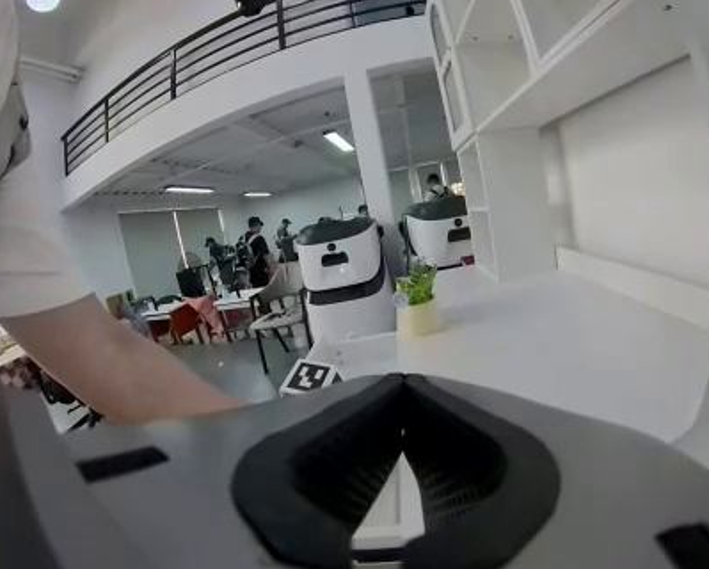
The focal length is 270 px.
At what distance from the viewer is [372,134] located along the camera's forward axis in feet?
6.682

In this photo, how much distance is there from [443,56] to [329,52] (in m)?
1.668

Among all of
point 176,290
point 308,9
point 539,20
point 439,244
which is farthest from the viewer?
point 176,290

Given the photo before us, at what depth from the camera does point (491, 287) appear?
797mm

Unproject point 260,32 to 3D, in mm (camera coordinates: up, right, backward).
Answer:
(2541, -1126, -2079)

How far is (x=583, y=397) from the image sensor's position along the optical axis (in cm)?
29.1

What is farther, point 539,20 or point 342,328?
point 342,328

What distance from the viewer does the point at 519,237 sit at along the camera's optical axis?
75.6 cm

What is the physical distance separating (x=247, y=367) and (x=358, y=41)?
3.082 meters

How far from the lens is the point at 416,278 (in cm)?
64.8

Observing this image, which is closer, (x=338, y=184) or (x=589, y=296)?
(x=589, y=296)

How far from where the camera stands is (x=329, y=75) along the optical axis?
193.8 cm

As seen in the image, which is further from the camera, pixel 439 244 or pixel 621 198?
pixel 439 244

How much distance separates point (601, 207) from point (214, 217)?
5.609 m

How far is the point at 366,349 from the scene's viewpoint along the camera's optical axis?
806 millimetres

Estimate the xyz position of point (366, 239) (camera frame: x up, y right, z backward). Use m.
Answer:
(0.278, 0.073, -1.635)

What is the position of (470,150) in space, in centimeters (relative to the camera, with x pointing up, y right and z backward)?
(53.6, 45.1, -91.4)

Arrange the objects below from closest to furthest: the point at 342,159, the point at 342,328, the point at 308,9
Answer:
the point at 342,328 < the point at 308,9 < the point at 342,159

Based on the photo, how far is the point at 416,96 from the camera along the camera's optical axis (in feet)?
9.230

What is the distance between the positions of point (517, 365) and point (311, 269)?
1.394 m

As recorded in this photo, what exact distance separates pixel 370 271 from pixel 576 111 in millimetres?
1328

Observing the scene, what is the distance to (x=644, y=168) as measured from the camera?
0.343 metres

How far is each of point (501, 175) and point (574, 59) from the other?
0.493 m
